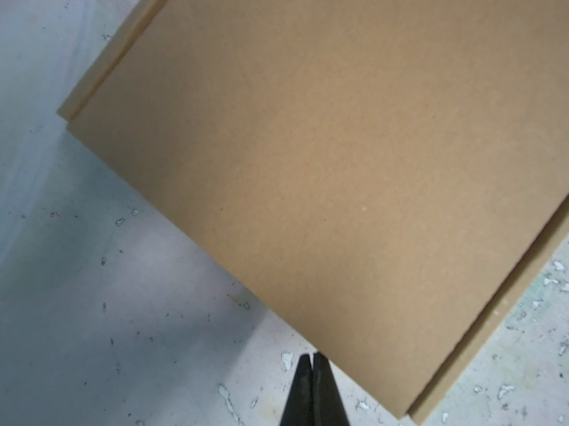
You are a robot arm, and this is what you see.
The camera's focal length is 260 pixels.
**how much to move the arm left or right and up or down so it lines up with the box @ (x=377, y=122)
1. 2.3 centimeters to the left and 7.3 centimeters down
2. 2.3 centimeters to the right and 7.3 centimeters down
3. 2.3 centimeters to the left and 7.3 centimeters up
4. 2.3 centimeters to the right and 7.3 centimeters up**
4

**Camera distance of the box?
1. 33.3 centimeters
2. 8.8 centimeters
3. 17.1 centimeters
4. 64.8 centimeters**
2

